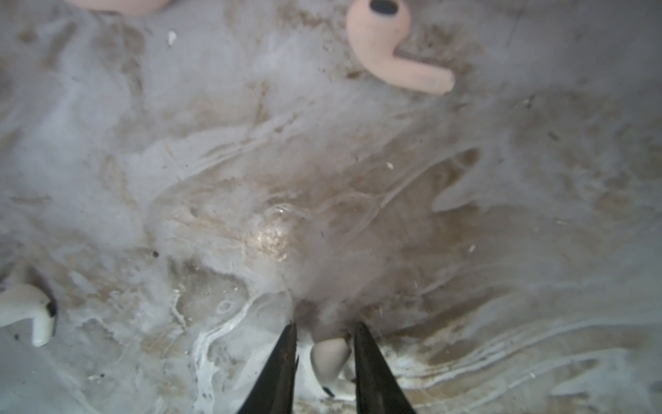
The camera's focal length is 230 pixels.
1. What vertical offset, in the gripper frame, lies between the pale stemmed plastic earbud @ (378, 19) and the gripper's approach axis? Report lengths in m.
up 0.099
2. Is the pale stemmed plastic earbud @ (378, 19) on the left or right of the gripper as seen in the photo?
right
